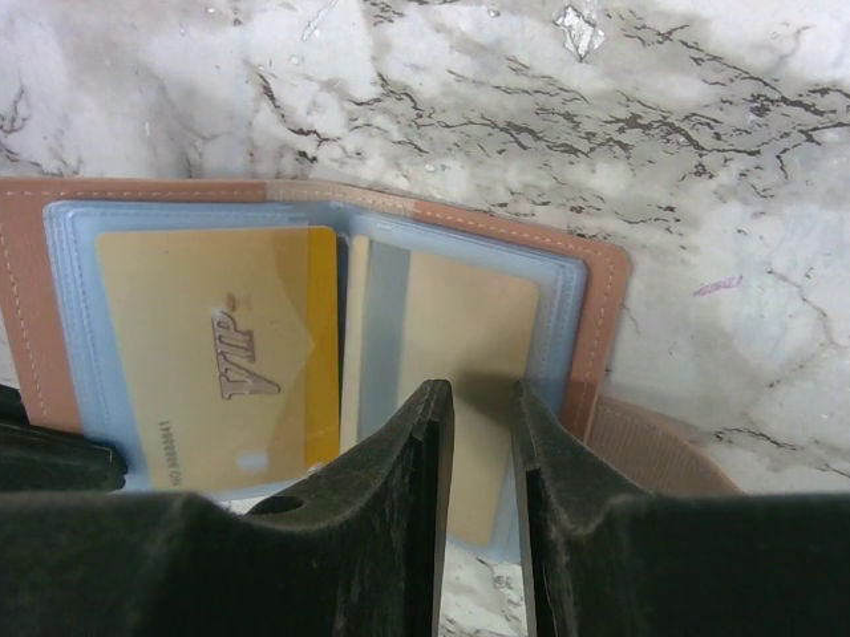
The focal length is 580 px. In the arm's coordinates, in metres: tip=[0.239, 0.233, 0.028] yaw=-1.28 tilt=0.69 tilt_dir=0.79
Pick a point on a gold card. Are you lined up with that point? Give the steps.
Gold card: pixel (466, 320)
Where the gripper would land if lowered straight down: (490, 386)
Gap right in the image ~ -0.006 m
Gap up in the image ~ 0.018 m
Image right, in the arm's axes = (cos(yaw), sin(yaw)) = (cos(-1.28), sin(-1.28)) = (0.287, -0.958)
Image up, in the arm's axes = (-sin(yaw), cos(yaw)) = (0.958, 0.287)
Move = gap right * image right + gap up * image up = -0.006 * (0.287, -0.958) + 0.018 * (0.958, 0.287) = (0.016, 0.011) m
Target = tip + move = (0.239, 0.233) + (0.016, 0.011) = (0.255, 0.244) m
Length of the move = sqrt(0.016**2 + 0.011**2) = 0.019 m
Lined up (within 0.02 m)? 0.019 < 0.02, so yes
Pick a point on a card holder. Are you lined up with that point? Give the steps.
Card holder: pixel (13, 272)
Where the gripper would land if lowered straight down: (490, 386)
Gap right in the image ~ -0.094 m
Gap up in the image ~ 0.035 m
Image right, in the arm's axes = (cos(yaw), sin(yaw)) = (cos(-1.28), sin(-1.28)) = (0.287, -0.958)
Image up, in the arm's axes = (-sin(yaw), cos(yaw)) = (0.958, 0.287)
Move = gap right * image right + gap up * image up = -0.094 * (0.287, -0.958) + 0.035 * (0.958, 0.287) = (0.007, 0.100) m
Target = tip + move = (0.239, 0.233) + (0.007, 0.100) = (0.246, 0.333) m
Length of the move = sqrt(0.007**2 + 0.100**2) = 0.100 m
Lined up (within 0.02 m)? 0.100 >= 0.02, so no
